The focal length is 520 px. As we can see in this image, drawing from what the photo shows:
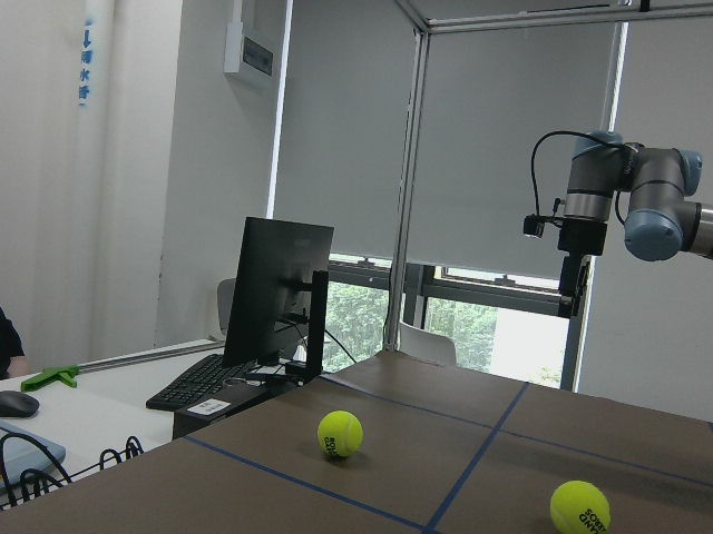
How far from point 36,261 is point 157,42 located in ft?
3.96

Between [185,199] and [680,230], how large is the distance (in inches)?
84.29

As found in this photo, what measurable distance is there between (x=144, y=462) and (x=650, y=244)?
0.79 m

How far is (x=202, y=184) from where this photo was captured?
253.8cm

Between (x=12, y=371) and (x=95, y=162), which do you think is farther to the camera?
(x=95, y=162)

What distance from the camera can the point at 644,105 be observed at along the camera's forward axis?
7.529 feet

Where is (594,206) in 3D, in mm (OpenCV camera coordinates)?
(399, -105, 868)

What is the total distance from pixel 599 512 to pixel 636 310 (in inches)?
77.79

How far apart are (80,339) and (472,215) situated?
6.760 feet

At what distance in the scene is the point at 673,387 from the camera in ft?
7.38

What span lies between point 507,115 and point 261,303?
195.2 centimetres

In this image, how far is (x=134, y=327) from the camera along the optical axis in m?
2.44

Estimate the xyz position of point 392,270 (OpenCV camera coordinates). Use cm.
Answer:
(10.4, 0.5, 149.6)

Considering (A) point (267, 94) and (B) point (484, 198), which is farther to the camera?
(A) point (267, 94)

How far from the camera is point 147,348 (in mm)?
2411

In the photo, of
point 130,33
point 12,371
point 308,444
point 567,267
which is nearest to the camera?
point 308,444

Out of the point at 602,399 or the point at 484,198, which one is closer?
the point at 602,399

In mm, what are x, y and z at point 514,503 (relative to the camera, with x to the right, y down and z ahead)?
(215, 320, 704)

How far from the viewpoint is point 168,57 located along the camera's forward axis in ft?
7.58

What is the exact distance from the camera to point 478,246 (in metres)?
2.71

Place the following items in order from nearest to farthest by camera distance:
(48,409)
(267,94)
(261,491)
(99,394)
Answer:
(261,491) < (48,409) < (99,394) < (267,94)

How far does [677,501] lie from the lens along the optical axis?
2.504 feet

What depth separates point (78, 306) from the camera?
2.50 metres
